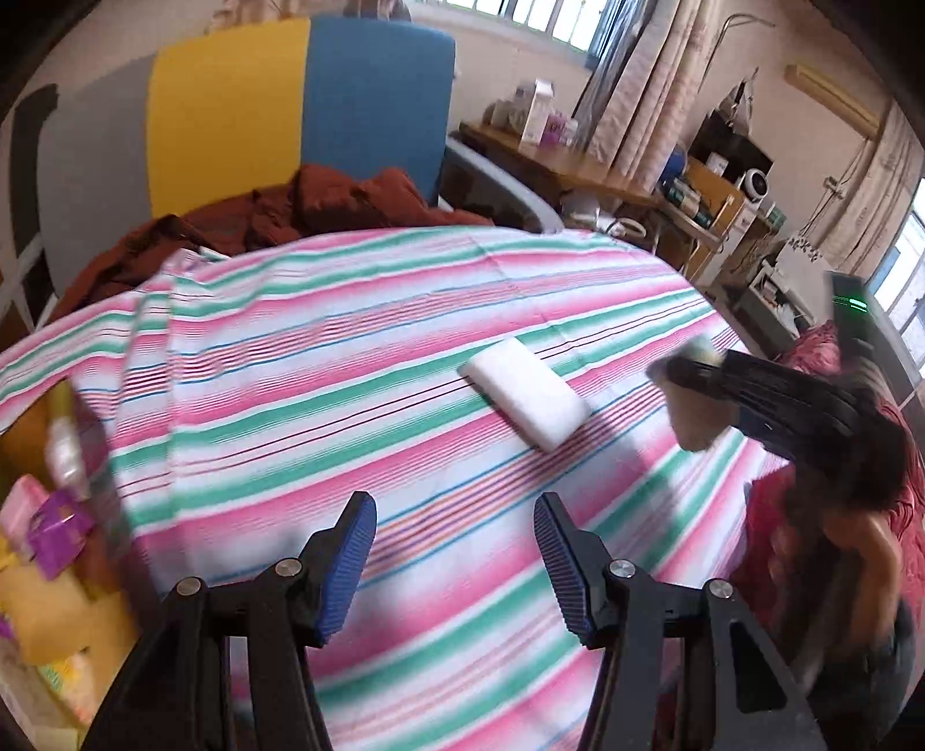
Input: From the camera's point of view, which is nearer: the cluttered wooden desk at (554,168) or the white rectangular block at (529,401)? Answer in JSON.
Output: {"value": "white rectangular block"}
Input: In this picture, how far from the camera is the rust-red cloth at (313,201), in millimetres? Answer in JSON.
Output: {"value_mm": 477}
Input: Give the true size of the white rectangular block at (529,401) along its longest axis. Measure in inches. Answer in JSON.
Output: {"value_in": 3.8}
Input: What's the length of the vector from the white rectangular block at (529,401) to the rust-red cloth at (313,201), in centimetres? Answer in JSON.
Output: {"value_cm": 48.3}
